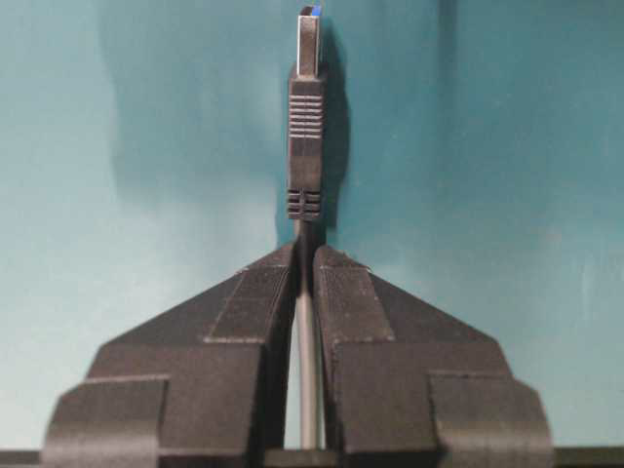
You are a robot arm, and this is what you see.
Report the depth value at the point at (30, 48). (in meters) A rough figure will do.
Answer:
Estimated at 0.14 m.
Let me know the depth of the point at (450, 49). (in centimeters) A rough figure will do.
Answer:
About 13 cm.
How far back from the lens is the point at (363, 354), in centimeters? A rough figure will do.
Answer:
It's roughly 8 cm from the lens.
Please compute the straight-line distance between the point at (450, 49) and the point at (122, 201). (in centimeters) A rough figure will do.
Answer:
approx 8 cm
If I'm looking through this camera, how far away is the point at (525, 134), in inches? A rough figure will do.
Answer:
About 6 in.
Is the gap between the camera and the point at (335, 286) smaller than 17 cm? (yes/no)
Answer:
Yes.
